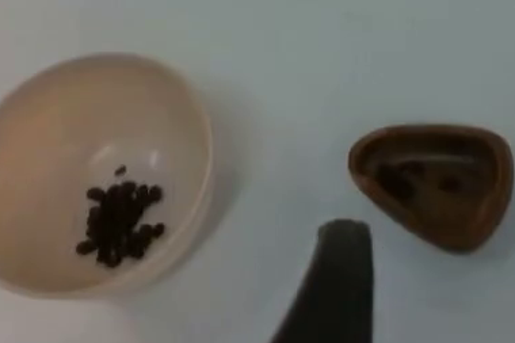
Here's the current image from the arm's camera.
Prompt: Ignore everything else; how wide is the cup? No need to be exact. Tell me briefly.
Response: Roughly 9 cm.

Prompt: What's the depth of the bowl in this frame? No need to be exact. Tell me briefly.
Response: 52 cm from the camera.

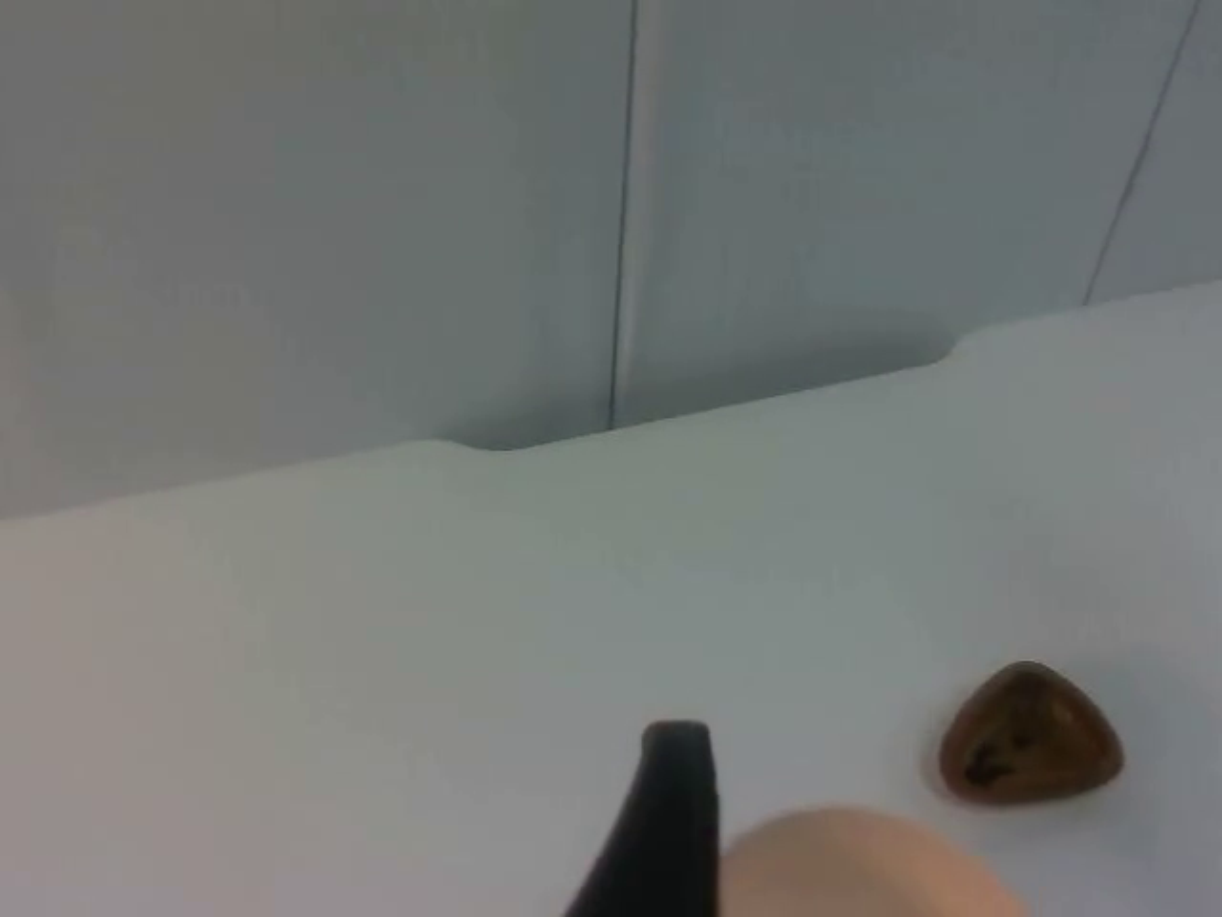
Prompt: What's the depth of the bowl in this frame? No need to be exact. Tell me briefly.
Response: 49 cm from the camera.

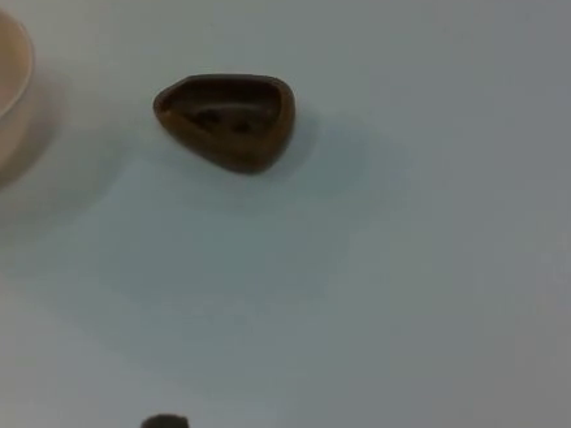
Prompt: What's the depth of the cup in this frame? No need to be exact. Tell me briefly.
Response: 52 cm from the camera.

